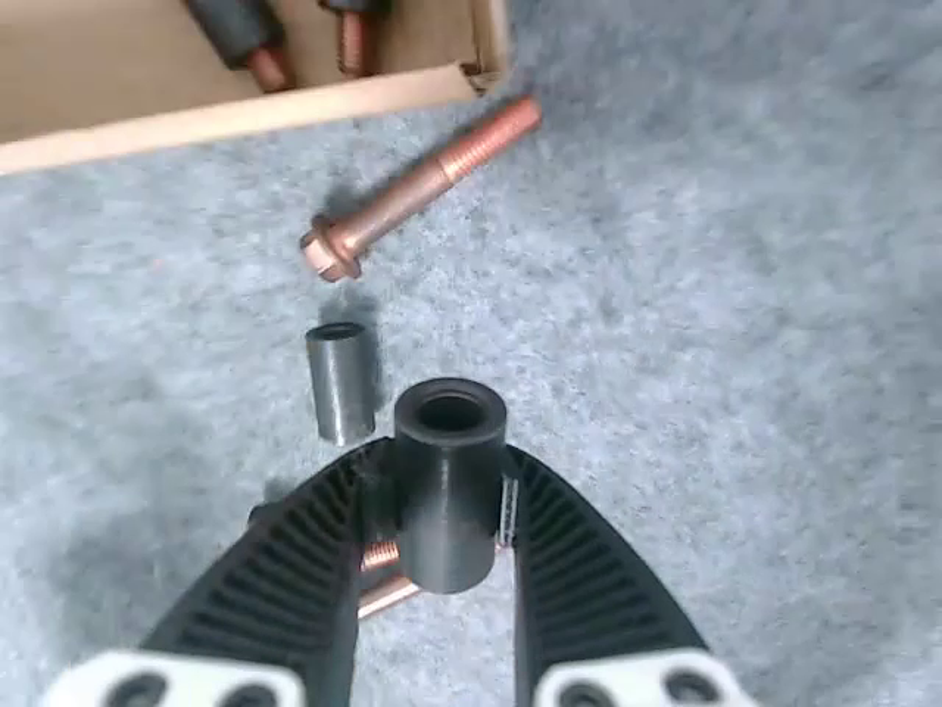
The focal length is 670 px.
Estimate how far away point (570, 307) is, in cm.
20.2
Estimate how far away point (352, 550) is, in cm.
10.2
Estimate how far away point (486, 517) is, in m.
0.120
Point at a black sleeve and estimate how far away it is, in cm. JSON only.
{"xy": [445, 508], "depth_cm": 11.5}
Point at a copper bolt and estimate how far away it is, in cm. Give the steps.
Location: (420, 190)
Endpoints: (308, 263), (520, 139)
Size in the image = √((520 − 308)² + (263 − 139)²) = 246 px
True size ≈ 6.8 cm
Distance from the camera = focal length × true size / size in the image = 670 × 6.8 / 246 = 18.5 cm
